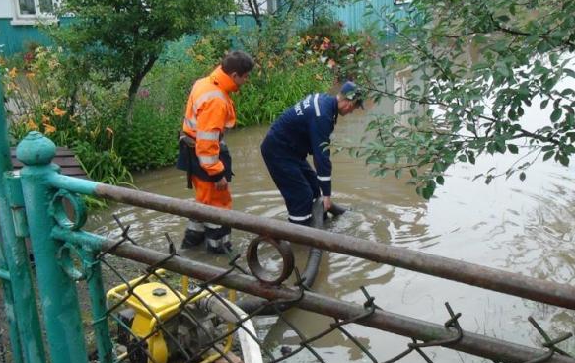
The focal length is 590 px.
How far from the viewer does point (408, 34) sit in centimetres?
263

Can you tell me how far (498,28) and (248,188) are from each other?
185 inches

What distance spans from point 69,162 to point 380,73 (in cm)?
312

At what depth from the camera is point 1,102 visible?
1699 mm

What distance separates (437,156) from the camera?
242cm

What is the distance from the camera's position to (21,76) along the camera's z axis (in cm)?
1115

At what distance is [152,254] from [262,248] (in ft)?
12.0

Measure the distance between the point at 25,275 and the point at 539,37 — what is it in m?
1.86

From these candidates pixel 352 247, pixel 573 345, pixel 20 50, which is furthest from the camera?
pixel 20 50

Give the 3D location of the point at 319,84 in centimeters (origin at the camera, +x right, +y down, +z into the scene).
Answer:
(59, -183, 1110)

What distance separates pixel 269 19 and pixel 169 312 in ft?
30.5

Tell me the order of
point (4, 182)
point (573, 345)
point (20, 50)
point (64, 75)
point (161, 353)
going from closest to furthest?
point (4, 182) < point (161, 353) < point (573, 345) < point (64, 75) < point (20, 50)

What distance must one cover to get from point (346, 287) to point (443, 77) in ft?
7.54

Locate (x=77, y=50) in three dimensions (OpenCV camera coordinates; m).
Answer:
(-2.30, -1.43, 6.50)

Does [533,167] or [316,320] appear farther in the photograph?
[533,167]

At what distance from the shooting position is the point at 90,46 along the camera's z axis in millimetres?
6678

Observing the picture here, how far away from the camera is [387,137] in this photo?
273 cm

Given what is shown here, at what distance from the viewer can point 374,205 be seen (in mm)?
6217

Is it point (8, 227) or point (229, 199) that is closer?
point (8, 227)

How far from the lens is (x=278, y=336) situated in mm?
3761

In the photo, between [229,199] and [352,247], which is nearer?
[352,247]

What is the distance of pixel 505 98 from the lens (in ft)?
7.09

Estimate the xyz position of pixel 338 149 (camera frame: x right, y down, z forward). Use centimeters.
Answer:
(27, -17, 307)
